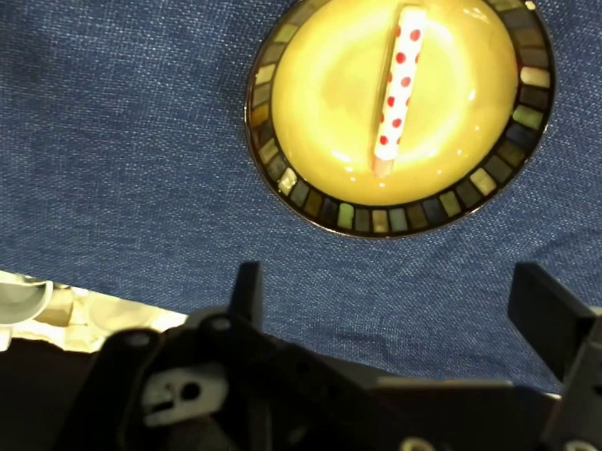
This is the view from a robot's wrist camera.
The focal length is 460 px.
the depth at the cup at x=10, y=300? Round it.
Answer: about 23 in
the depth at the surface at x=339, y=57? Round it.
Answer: about 13 in
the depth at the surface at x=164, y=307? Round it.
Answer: about 20 in
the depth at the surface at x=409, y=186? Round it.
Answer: about 15 in
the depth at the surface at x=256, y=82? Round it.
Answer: about 11 in
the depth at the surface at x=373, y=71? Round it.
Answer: about 13 in
